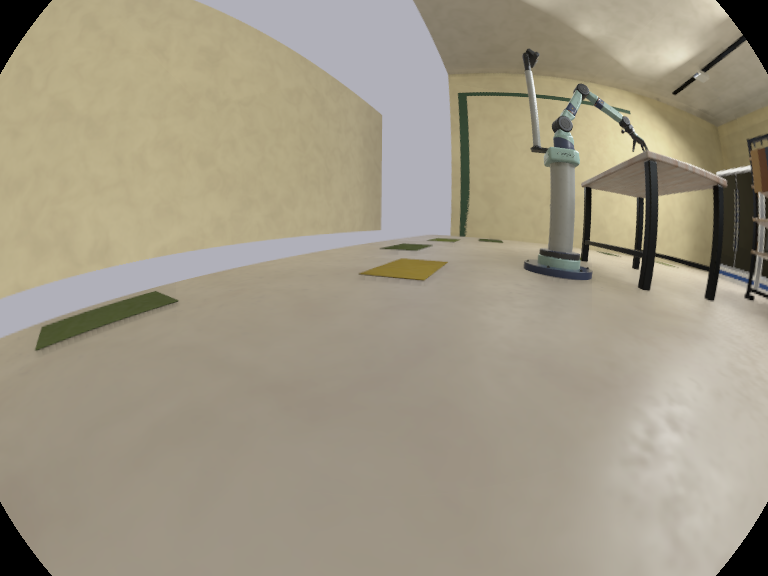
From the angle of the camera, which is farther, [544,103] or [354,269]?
[544,103]

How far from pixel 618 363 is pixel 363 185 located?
24.414 feet

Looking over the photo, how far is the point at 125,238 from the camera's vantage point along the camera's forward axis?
197.9 cm

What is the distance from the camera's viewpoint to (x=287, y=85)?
149.38 inches

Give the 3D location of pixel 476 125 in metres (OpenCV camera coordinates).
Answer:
(2.011, -3.533, 4.771)

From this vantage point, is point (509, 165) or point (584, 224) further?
point (509, 165)

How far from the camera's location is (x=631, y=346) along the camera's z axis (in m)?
0.45

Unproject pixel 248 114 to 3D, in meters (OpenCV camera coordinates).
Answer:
(-2.194, -2.809, 3.254)

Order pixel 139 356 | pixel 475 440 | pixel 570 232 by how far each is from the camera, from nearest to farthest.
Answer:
pixel 475 440 → pixel 139 356 → pixel 570 232

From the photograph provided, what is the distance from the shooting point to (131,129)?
1671 mm

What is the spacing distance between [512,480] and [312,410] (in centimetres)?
27.1

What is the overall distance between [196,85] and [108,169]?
5.613 feet

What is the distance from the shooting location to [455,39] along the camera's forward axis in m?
3.25

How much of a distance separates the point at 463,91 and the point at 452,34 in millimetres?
1638

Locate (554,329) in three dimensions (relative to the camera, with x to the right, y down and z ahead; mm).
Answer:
(452, 110, 596)

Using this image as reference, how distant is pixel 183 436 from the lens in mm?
237

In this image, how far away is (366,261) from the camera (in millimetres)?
1685

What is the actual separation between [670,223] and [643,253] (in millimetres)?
5580

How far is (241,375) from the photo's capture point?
40.0 centimetres

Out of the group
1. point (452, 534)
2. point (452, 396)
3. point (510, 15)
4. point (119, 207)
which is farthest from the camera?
point (510, 15)

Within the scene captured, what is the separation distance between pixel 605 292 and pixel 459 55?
556.5 centimetres

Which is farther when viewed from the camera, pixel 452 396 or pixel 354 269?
pixel 354 269

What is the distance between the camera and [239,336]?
1.809 feet
